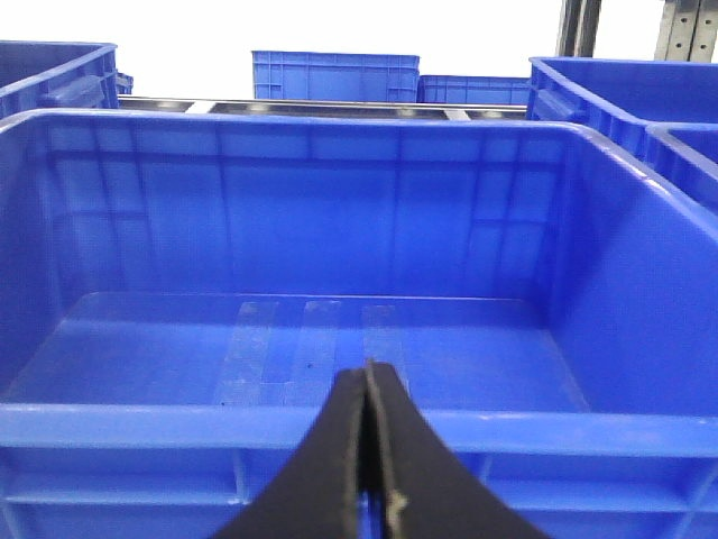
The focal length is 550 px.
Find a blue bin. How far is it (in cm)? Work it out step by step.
Pixel: (285, 75)
Endpoints: (254, 74), (418, 79)
Apparent size = √((418 - 254)² + (79 - 74)²) = 164 px
Physical size ≈ 31.0 cm
Distance = focal length · physical size / apparent size = 550 · 31.0 / 164 = 104.0 cm
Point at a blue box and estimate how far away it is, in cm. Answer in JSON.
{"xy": [83, 72], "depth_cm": 57.0}
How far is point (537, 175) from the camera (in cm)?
41.4
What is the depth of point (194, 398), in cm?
36.1
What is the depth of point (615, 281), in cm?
33.8
